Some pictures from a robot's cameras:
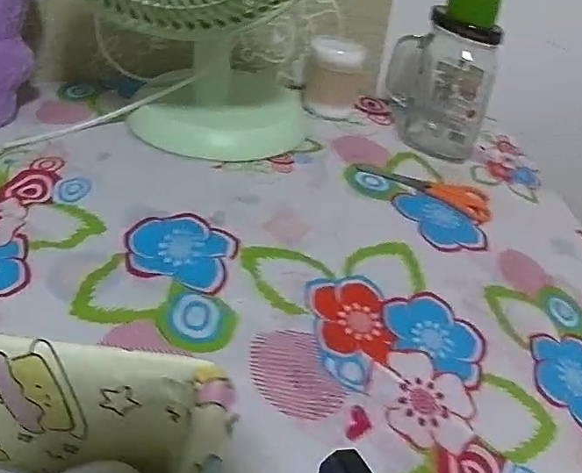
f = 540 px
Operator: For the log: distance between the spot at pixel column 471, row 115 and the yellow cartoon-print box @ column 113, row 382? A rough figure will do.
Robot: 45 cm
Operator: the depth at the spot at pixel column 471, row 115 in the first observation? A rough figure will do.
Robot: 50 cm
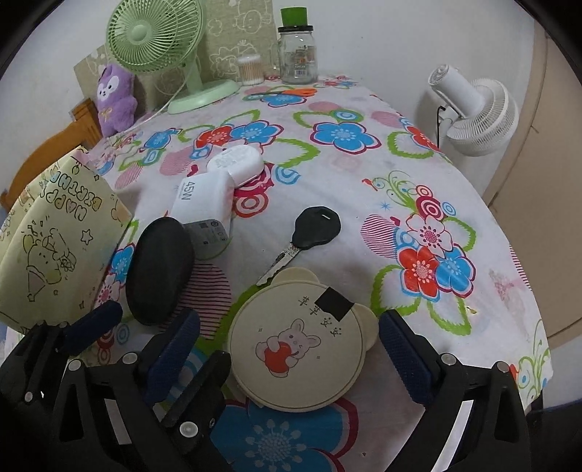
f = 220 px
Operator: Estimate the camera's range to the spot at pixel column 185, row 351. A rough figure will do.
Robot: 9 cm
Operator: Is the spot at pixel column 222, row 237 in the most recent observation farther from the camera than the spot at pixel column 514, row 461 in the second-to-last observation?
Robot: no
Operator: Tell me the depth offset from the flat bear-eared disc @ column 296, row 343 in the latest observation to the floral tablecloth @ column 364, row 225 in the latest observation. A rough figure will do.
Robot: 5 cm
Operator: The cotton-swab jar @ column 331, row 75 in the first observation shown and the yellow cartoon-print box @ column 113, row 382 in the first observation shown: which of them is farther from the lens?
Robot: the cotton-swab jar
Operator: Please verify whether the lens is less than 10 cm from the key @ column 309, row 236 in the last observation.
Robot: no
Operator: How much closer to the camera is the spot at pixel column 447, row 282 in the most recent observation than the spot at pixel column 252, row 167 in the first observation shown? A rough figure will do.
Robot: 33 cm
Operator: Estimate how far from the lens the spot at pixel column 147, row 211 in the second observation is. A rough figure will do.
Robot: 19 cm
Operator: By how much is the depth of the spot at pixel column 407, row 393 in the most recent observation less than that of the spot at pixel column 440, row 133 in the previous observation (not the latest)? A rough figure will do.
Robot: 43 cm
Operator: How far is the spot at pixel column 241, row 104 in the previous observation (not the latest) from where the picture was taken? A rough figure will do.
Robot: 50 cm
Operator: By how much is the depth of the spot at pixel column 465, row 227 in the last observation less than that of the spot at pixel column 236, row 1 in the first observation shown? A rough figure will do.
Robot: 21 cm
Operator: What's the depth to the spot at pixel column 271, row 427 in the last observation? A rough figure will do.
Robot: 9 cm
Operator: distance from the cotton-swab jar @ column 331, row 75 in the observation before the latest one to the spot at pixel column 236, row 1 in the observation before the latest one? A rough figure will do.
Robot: 20 cm
